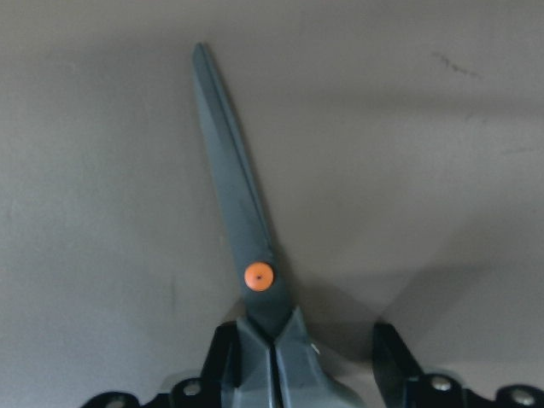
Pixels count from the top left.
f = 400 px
[INFO] distance camera to the surface at (200, 382) (cm): 11.3
[INFO] depth to the surface at (416, 244) (cm): 14.3
[INFO] estimated 3D distance, the surface at (320, 131) to the surface at (339, 172) (cm): 1.6
[INFO] the surface at (338, 233) z-depth (cm): 14.3
[INFO] distance the surface at (338, 233) to the surface at (1, 360) (cm): 13.6
[INFO] the surface at (1, 360) depth from viewpoint (cm): 14.9
[INFO] the surface at (320, 131) observed depth (cm): 13.7
